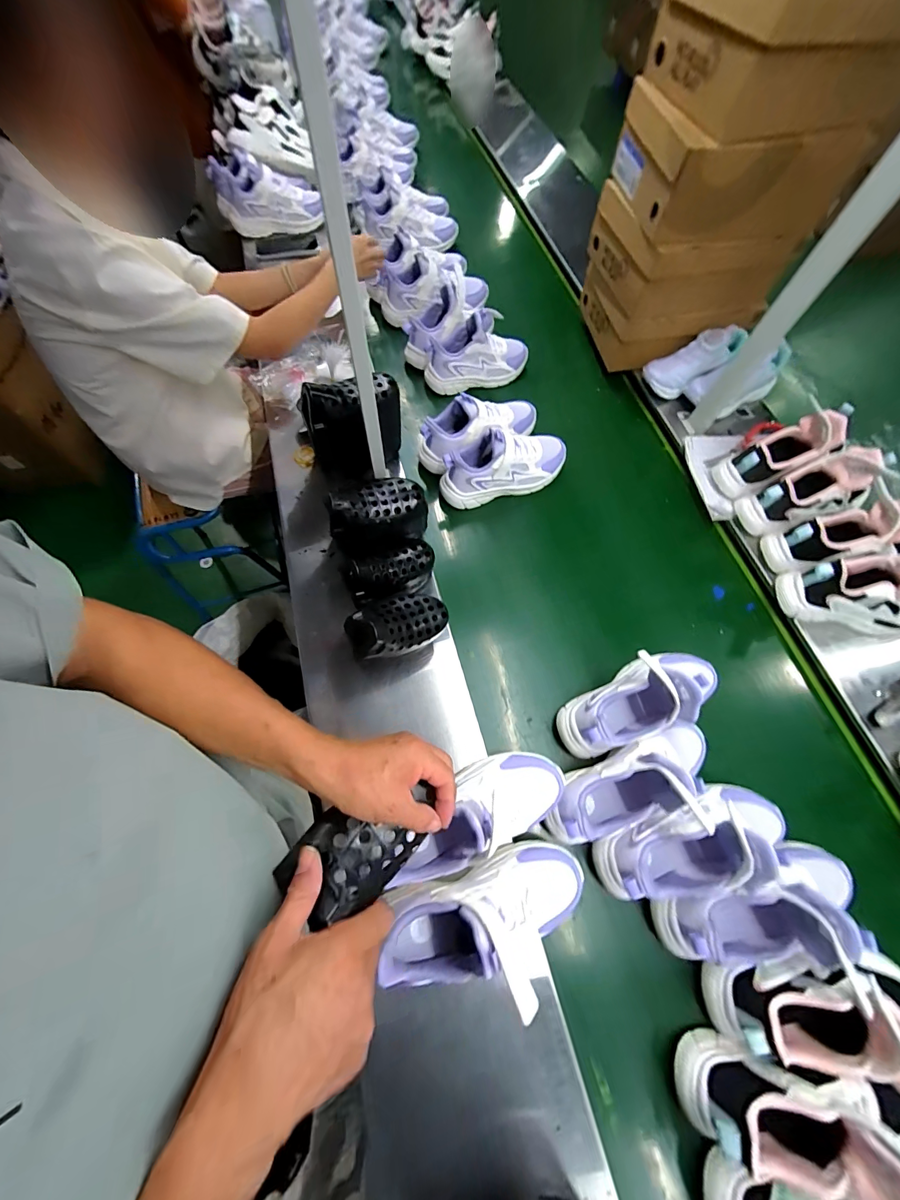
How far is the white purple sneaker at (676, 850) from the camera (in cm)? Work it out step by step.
Opposite edges: (608, 892), (778, 808)
True span across the line of sight ≈ 23.3 cm
Apparent span = √((778 − 608)² + (892 − 808)²) = 190 px
Focal length ≈ 390 px
Distance = focal length × true span / apparent span = 390 × 23.3 / 190 = 47.8 cm
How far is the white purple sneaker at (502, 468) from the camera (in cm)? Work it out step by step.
Opposite edges: (439, 480), (566, 447)
True span across the line of sight ≈ 23.9 cm
Apparent span = √((566 − 439)² + (480 − 447)²) = 131 px
Distance = focal length × true span / apparent span = 390 × 23.9 / 131 = 71.2 cm
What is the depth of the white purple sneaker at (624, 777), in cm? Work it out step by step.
Opposite edges: (544, 821), (706, 755)
True span across the line of sight ≈ 22.7 cm
Apparent span = √((706 − 544)² + (821 − 755)²) = 175 px
Distance = focal length × true span / apparent span = 390 × 22.7 / 175 = 50.6 cm
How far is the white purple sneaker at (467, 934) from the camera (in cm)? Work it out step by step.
Opposite edges: (385, 896), (581, 896)
True span across the line of sight ≈ 20.6 cm
Apparent span = 581 − 385 = 196 px
Distance = focal length × true span / apparent span = 390 × 20.6 / 196 = 41.0 cm
